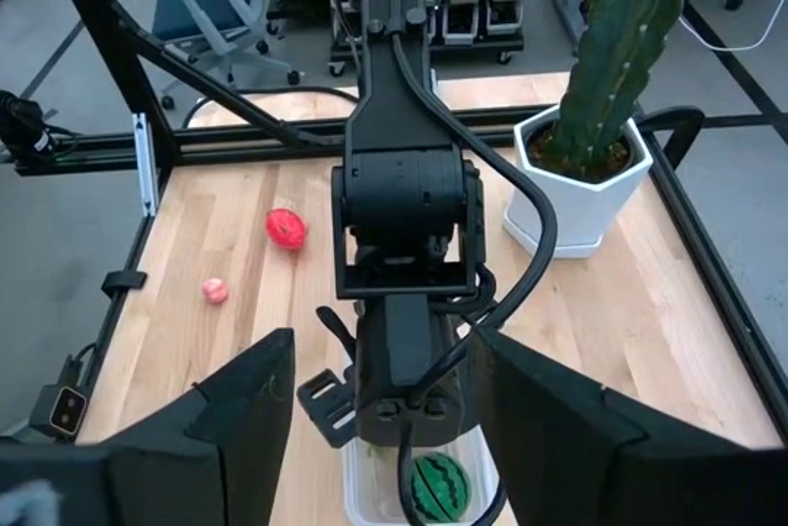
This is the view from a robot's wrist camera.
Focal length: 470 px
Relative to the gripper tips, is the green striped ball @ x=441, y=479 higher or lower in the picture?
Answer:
In the picture, the green striped ball @ x=441, y=479 appears lower than the gripper tips.
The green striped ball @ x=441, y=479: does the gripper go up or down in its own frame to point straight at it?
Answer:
For pointing at the green striped ball @ x=441, y=479, the required vertical shift in the end effector's frame is down.
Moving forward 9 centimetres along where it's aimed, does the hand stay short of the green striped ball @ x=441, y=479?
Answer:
Yes
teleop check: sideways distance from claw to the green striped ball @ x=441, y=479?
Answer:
Roughly 8.3 centimetres to the right for the green striped ball @ x=441, y=479.
